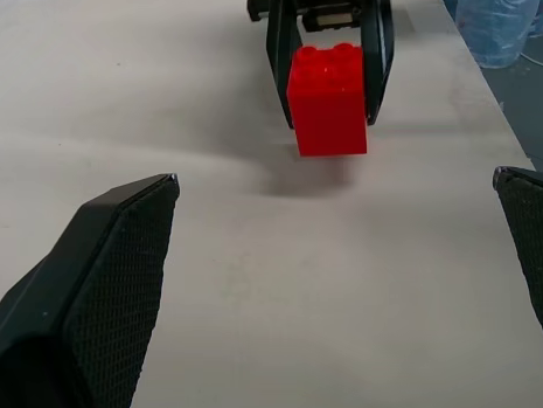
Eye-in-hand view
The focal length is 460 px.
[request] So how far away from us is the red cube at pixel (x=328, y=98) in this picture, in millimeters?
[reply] Roughly 185 mm from the viewpoint.
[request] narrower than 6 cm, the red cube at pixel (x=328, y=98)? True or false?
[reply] True
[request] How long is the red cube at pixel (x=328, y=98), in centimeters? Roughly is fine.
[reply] About 5 cm, I think.
